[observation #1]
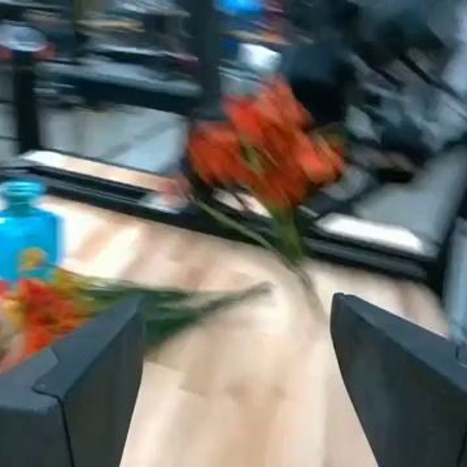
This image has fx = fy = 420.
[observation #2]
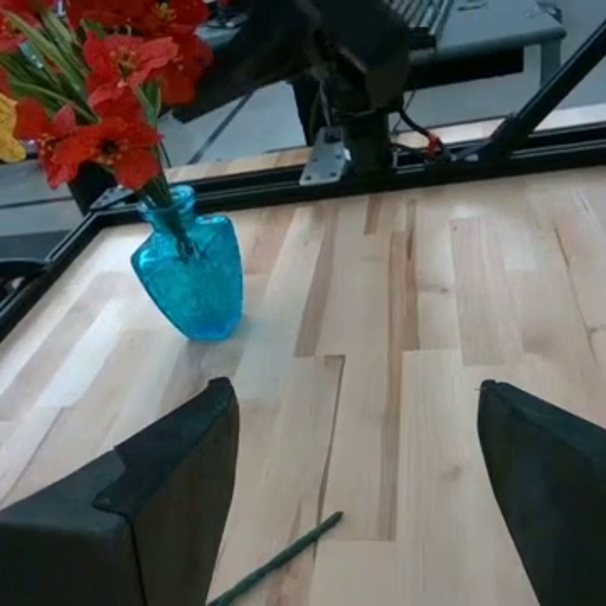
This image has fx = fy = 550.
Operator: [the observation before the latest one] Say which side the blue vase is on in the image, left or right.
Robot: Left
